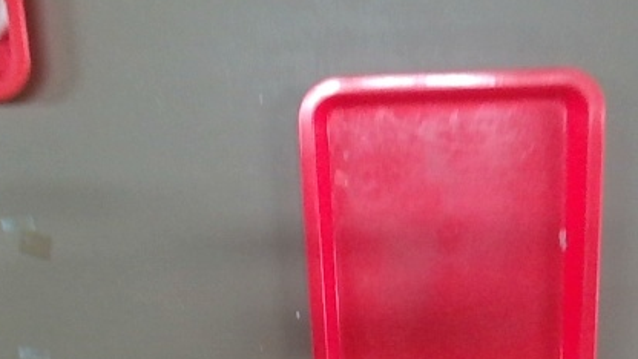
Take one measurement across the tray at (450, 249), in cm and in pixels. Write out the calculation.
True size ≈ 26.3 cm
Edge pixels: (308, 258), (600, 247)
Apparent size = sqrt((600 - 308)^2 + (258 - 247)^2) = 292 px
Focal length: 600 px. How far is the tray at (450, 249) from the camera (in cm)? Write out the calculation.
Depth = focal length * true size / apparent size = 600 * 26.3 / 292 = 54.0 cm
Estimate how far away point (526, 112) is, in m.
0.534
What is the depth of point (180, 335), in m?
0.582
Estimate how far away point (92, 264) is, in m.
0.568
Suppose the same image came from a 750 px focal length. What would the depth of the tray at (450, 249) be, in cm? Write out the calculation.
Depth = focal length * true size / apparent size = 750 * 26.3 / 292 = 67.6 cm
